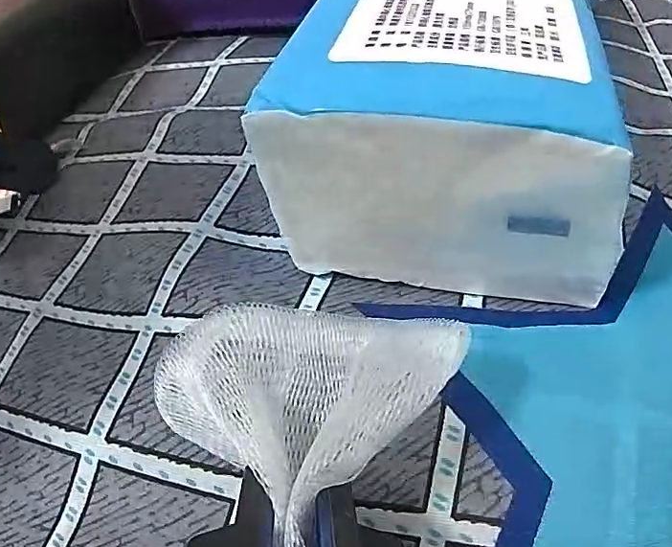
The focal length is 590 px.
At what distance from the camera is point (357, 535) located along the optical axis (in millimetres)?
89

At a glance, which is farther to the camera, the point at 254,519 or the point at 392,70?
the point at 392,70

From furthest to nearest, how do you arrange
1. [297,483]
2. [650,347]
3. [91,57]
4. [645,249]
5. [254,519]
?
[91,57] > [645,249] > [650,347] > [297,483] > [254,519]

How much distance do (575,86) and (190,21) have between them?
233 millimetres

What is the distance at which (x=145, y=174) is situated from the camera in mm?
213

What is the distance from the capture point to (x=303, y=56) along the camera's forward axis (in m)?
0.144

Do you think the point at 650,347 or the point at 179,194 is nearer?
the point at 650,347

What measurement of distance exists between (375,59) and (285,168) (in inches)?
1.35

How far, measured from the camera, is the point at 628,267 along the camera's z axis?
0.506 ft

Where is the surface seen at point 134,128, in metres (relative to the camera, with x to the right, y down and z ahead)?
(-0.085, -0.063, 0.238)

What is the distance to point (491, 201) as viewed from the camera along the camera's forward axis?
131mm

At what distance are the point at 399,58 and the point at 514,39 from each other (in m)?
0.031

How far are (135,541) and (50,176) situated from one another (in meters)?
0.132

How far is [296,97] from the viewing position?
131 mm

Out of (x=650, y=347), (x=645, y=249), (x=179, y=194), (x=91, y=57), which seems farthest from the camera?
(x=91, y=57)

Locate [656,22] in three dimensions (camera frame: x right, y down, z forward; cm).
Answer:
(17.4, -13.9, 26.7)

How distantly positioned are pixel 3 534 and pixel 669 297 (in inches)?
7.33

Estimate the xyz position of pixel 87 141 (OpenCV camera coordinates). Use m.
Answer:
(-0.107, -0.060, 0.239)

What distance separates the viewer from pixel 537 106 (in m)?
0.118

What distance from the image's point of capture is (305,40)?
150 millimetres

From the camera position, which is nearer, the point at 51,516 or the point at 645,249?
the point at 51,516

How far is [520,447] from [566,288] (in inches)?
1.78

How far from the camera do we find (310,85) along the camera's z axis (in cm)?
13.3
